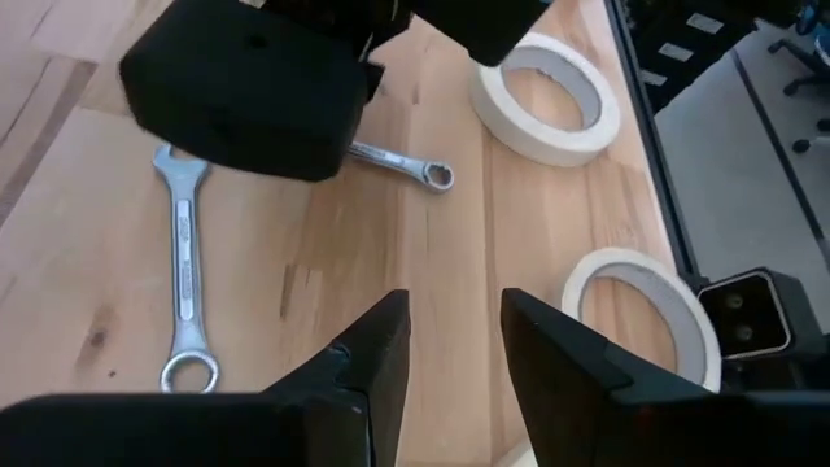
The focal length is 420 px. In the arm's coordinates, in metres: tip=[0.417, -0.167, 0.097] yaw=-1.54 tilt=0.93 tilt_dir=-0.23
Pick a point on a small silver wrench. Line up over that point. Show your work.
Small silver wrench: pixel (183, 173)
Spot straight below the gripper: (373, 384)
Offset right in the picture ≈ -0.100 m
Offset up in the picture ≈ 0.091 m
Picture right, in the arm's axes = (cos(yaw), sin(yaw)) = (cos(-1.54), sin(-1.54)) = (0.031, -1.000)
Picture up, in the arm's axes = (-sin(yaw), cos(yaw)) = (1.000, 0.031)
Move = offset right × picture right + offset up × picture up = -0.100 × (0.031, -1.000) + 0.091 × (1.000, 0.031) = (0.088, 0.103) m
Goal = tip + move = (0.417, -0.167) + (0.088, 0.103) = (0.505, -0.064) m
Distance to move = √(0.088² + 0.103²) = 0.135 m
Lined up before the move (within 0.02 m)? 0.135 ≥ 0.02, so no
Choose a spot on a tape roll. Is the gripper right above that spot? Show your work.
Tape roll: pixel (563, 148)
Spot straight below the gripper: (373, 384)
Offset right in the picture ≈ 0.112 m
Offset up in the picture ≈ 0.148 m
Picture right, in the arm's axes = (cos(yaw), sin(yaw)) = (cos(-1.54), sin(-1.54)) = (0.031, -1.000)
Picture up, in the arm's axes = (-sin(yaw), cos(yaw)) = (1.000, 0.031)
Move = offset right × picture right + offset up × picture up = 0.112 × (0.031, -1.000) + 0.148 × (1.000, 0.031) = (0.151, -0.107) m
Goal = tip + move = (0.417, -0.167) + (0.151, -0.107) = (0.568, -0.274) m
Distance to move = √(0.151² + (-0.107)²) = 0.185 m
Lined up (within 0.02 m)? 0.185 ≥ 0.02, so no
